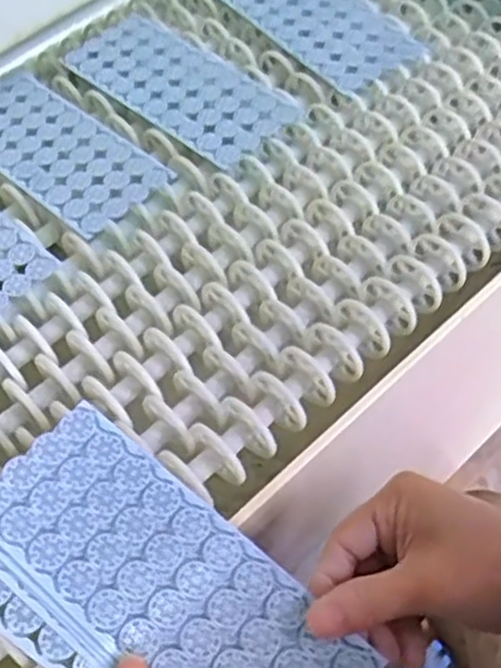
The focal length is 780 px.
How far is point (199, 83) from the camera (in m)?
0.581
